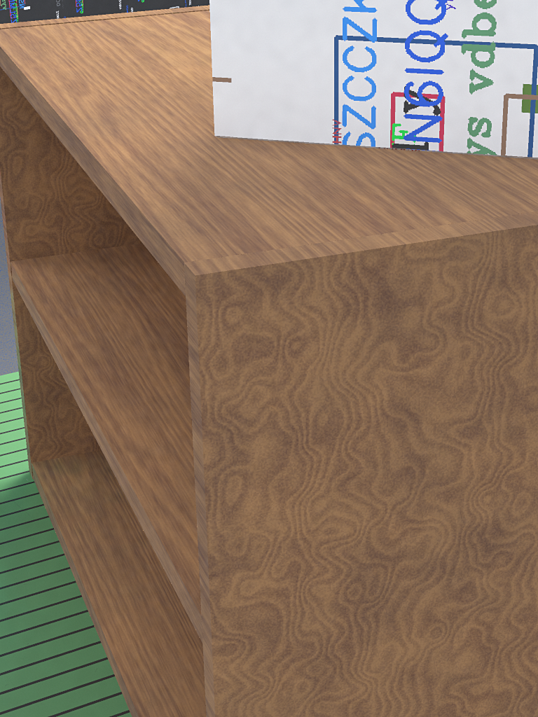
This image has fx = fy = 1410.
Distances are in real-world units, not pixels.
[INFO] the point at column 11, row 366 to the point at column 415, row 648 straight line: 236.0 cm
[INFO] estimated depth of the point at column 403, row 327: 46.3 cm
[INFO] which nearer the point at column 57, row 664 vs the point at column 472, row 101: the point at column 472, row 101
[INFO] camera range to the point at column 11, row 366: 280.9 cm
[INFO] the point at column 302, row 615 depth estimate: 49.7 cm
[INFO] the point at column 415, row 648 camera range: 52.1 cm
[INFO] the point at column 42, row 360 z distance from camera: 85.3 cm
